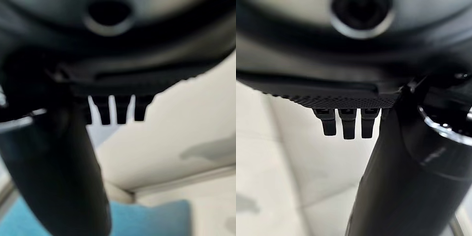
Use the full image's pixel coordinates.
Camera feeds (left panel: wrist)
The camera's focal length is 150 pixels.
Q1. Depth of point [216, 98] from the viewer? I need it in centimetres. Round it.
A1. Approx. 28cm.

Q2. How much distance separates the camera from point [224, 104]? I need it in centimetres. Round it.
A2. Approx. 28cm.

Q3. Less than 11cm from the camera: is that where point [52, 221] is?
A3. Yes.

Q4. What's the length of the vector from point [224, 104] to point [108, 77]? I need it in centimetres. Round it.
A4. Approx. 30cm.

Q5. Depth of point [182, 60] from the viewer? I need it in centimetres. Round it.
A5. Approx. 6cm.

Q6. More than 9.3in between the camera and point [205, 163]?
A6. Yes.

